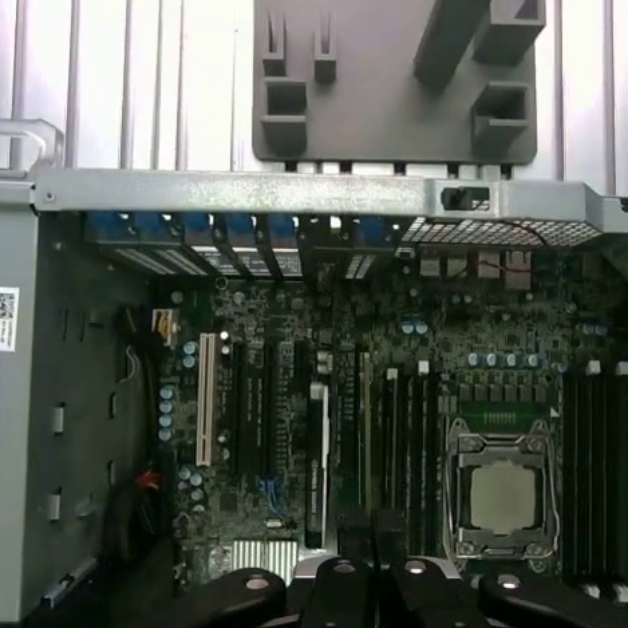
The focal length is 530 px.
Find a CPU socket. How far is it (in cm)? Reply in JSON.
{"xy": [498, 496], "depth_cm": 35.1}
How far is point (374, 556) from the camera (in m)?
0.13
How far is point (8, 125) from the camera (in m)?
0.24
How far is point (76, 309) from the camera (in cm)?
24.9
